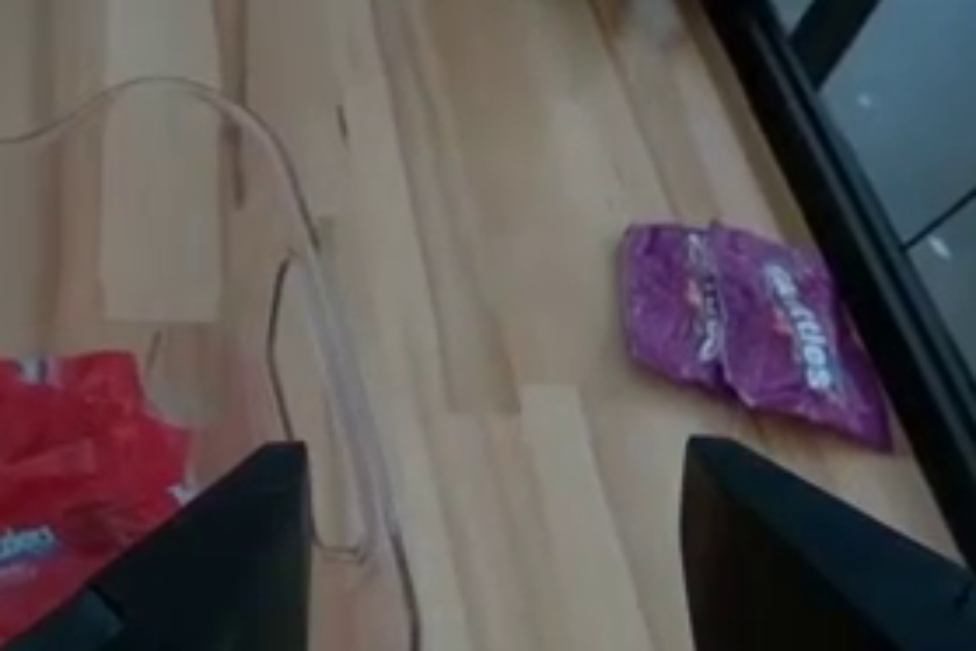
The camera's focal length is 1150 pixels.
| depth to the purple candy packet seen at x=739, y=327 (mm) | 416 |
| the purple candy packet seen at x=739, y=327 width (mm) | 99 |
